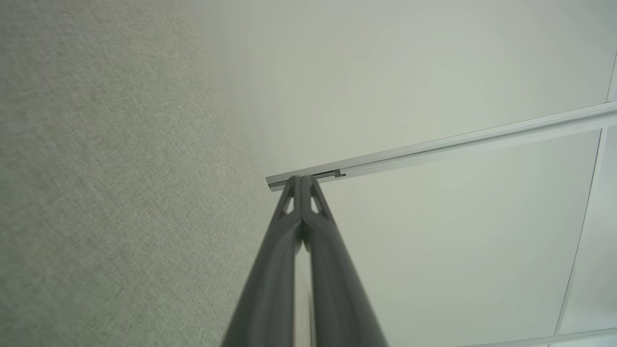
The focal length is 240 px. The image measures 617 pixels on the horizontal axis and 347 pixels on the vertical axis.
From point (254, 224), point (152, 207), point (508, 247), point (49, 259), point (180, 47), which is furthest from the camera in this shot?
point (508, 247)

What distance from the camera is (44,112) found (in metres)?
0.131

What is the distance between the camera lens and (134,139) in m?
0.184

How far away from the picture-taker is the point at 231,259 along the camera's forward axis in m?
0.264

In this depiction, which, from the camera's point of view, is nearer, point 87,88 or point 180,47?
point 87,88

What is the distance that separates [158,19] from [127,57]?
3.39 inches

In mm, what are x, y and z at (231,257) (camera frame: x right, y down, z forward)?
(-86, 103, 265)

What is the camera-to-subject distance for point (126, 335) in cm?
14.6

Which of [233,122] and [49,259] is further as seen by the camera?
[233,122]

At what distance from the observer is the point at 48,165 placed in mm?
128

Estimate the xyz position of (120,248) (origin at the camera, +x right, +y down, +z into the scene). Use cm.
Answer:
(-12.7, 5.5, 15.6)

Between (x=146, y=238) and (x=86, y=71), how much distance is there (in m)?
0.126

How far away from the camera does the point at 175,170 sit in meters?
0.218

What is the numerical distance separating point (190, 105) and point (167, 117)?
1.78 inches

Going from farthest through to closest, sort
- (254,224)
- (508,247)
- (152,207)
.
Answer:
1. (508,247)
2. (254,224)
3. (152,207)

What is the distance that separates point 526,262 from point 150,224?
1.048 metres

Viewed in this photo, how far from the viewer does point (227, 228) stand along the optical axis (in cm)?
27.4

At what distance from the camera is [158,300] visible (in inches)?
6.77

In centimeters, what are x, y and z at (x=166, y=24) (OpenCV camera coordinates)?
(-15.6, -15.8, 25.5)

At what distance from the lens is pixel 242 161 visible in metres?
0.365

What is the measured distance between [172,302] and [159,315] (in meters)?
0.012

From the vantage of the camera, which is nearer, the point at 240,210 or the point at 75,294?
the point at 75,294

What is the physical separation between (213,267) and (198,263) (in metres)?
0.022
